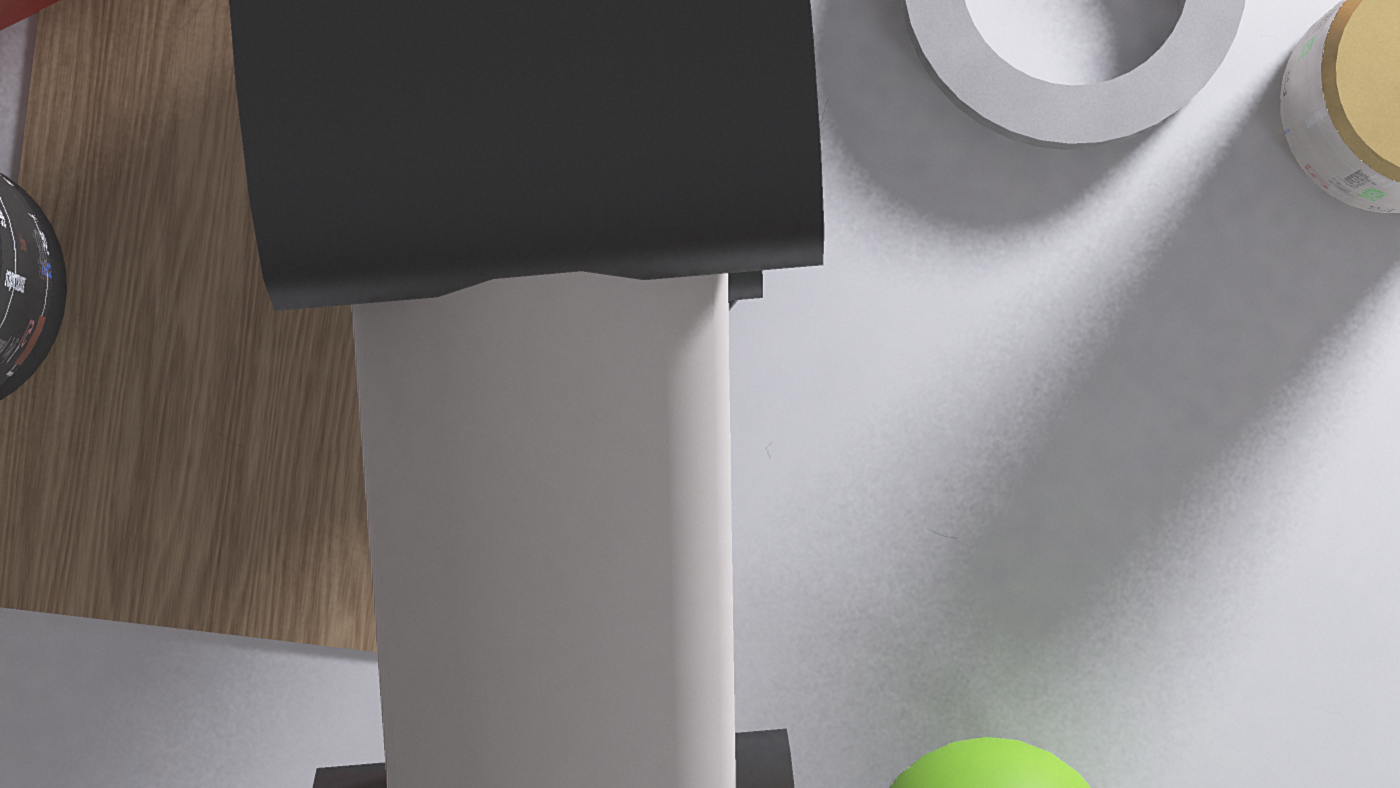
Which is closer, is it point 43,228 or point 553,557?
point 553,557

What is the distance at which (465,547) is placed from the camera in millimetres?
979

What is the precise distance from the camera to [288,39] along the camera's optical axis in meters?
0.895

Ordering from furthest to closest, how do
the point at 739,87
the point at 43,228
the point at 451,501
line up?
the point at 43,228 → the point at 451,501 → the point at 739,87

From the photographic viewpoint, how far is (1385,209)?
5.189 ft

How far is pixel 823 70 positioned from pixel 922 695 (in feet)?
0.697

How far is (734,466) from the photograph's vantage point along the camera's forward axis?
1.596m

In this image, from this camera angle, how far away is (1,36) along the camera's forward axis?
5.248 ft

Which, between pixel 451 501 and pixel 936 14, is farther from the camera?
pixel 936 14

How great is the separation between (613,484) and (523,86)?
0.106 m

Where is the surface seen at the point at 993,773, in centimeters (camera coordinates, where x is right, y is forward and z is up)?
(9.4, 152.8, -12.2)

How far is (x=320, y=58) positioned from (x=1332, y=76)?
657 millimetres

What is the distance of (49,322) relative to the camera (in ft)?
5.139

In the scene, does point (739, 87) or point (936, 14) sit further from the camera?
point (936, 14)

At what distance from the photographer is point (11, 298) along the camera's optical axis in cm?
147.0

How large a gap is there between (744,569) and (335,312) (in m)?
0.162

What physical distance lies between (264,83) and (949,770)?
2.240ft

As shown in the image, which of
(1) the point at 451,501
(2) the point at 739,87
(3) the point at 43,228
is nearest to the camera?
(2) the point at 739,87

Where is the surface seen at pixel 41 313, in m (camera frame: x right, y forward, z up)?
(-0.213, 1.542, 0.026)

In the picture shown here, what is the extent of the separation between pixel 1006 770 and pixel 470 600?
567 millimetres

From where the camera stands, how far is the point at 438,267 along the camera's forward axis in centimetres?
92.3

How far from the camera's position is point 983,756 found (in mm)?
1535

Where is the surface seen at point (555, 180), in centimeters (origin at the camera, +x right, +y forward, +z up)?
(-2.7, 90.5, 4.1)
